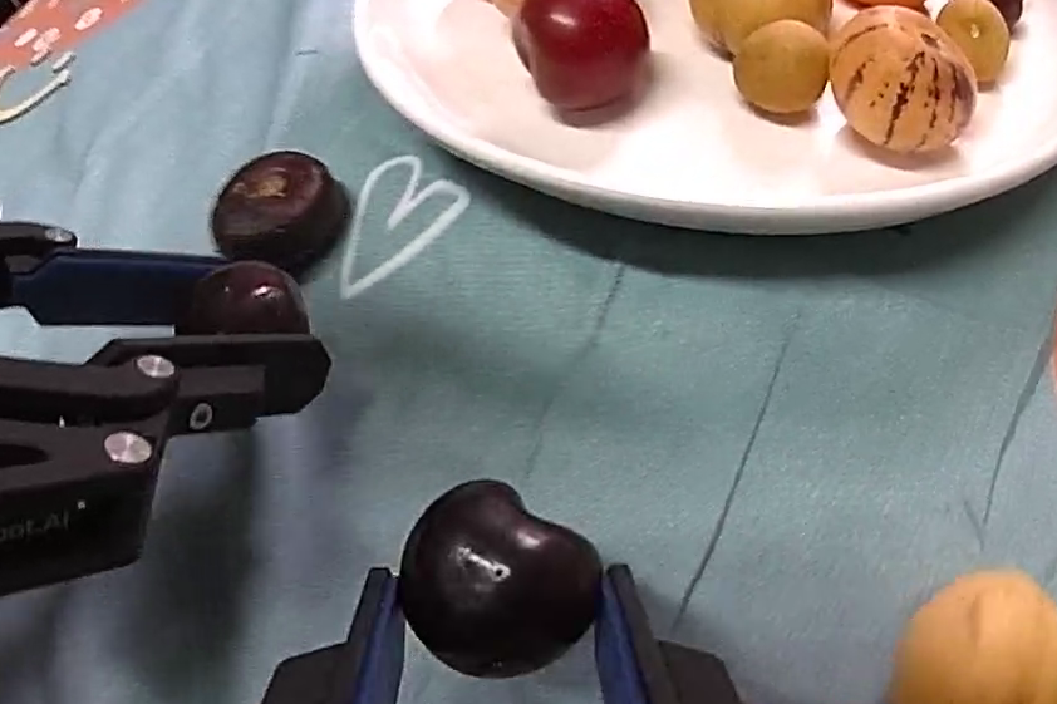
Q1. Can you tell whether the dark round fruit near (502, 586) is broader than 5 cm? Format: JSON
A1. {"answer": false}

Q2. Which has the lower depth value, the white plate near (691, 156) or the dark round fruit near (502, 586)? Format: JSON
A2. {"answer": "dark round fruit"}

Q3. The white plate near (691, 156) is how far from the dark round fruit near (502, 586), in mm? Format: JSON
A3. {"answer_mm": 140}

